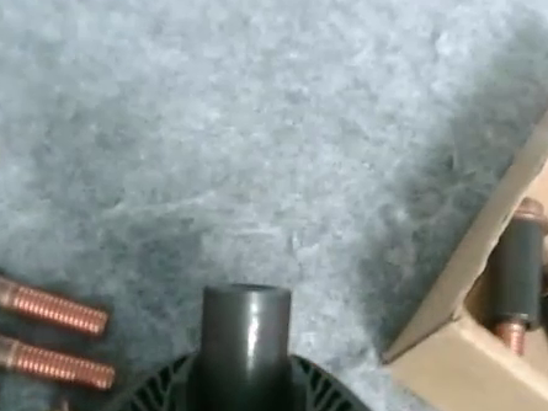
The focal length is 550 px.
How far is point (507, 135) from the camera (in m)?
0.21
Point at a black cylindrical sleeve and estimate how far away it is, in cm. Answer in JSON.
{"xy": [246, 339], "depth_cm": 11.5}
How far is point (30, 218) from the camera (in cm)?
17.4
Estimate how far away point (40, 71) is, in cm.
19.3
